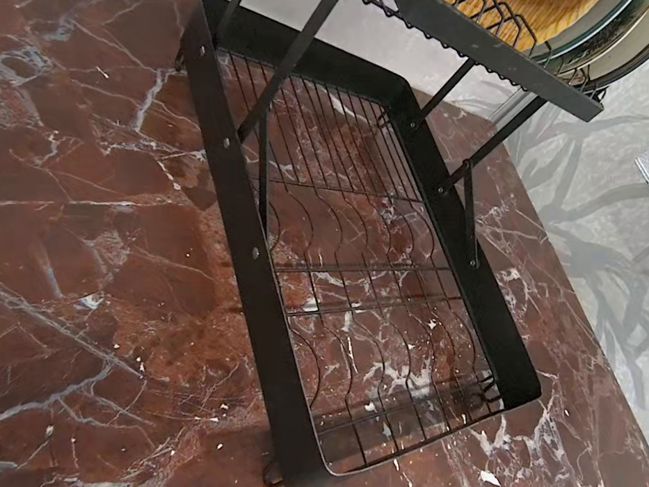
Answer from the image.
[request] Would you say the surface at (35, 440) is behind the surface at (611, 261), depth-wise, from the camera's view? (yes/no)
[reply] no
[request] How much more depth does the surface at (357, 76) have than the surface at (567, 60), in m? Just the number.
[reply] 0.260
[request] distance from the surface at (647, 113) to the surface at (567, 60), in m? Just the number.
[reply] 0.554
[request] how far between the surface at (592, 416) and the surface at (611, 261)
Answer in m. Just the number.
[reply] 0.296
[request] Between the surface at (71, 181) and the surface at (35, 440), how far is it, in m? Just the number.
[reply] 0.172
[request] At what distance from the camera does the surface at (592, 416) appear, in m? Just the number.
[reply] 0.604
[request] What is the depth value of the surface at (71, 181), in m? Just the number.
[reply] 0.372
